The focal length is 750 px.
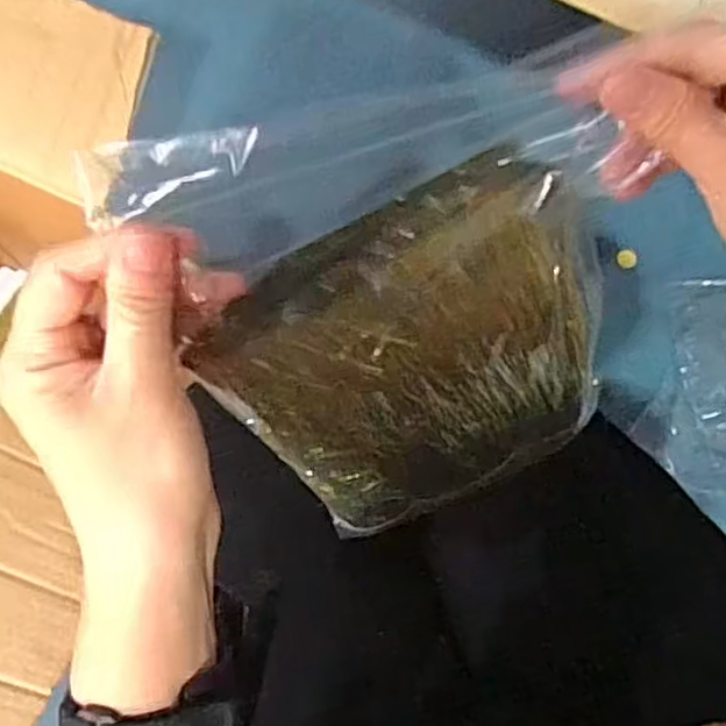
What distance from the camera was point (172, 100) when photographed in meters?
1.216

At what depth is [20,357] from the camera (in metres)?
0.253

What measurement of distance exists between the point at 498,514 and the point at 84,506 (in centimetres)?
32.9

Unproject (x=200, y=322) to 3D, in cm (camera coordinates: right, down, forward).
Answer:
(-6.1, -1.5, 28.1)

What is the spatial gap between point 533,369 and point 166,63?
3.479 ft

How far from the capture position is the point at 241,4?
51.31 inches

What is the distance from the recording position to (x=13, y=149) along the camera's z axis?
707 mm

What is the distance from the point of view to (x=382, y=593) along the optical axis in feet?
1.561

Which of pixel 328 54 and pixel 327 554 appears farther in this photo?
pixel 328 54

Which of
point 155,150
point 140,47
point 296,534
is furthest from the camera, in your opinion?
point 140,47

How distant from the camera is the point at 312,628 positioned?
0.448m

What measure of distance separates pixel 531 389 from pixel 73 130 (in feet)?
1.726

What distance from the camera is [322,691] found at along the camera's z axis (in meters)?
0.436

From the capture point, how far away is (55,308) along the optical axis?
0.255 metres

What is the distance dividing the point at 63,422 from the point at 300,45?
1.222 m

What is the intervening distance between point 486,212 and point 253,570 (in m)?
0.261

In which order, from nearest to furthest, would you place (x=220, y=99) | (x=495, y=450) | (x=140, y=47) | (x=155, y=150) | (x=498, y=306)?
1. (x=155, y=150)
2. (x=498, y=306)
3. (x=495, y=450)
4. (x=140, y=47)
5. (x=220, y=99)

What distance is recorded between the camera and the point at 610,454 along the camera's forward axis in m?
0.536

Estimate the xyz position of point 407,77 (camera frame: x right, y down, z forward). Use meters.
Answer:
(0.080, -0.509, 1.334)

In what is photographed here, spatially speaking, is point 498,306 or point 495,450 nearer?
point 498,306

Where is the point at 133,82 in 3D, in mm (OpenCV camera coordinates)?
(-203, -248, 664)

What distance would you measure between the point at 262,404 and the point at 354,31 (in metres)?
1.178

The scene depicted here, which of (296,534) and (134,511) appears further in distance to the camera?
(296,534)
